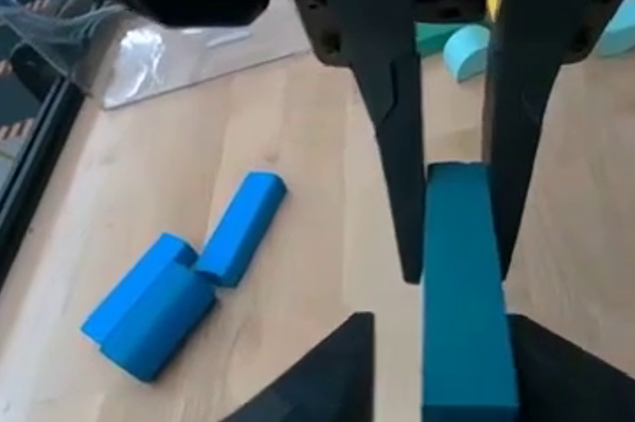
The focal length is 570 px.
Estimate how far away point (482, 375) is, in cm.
8.4
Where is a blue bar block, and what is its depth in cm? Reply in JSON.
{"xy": [468, 405], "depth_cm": 8.1}
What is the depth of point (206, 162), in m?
0.406
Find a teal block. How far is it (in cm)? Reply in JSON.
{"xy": [625, 32], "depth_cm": 33.9}
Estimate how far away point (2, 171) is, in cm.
214.5
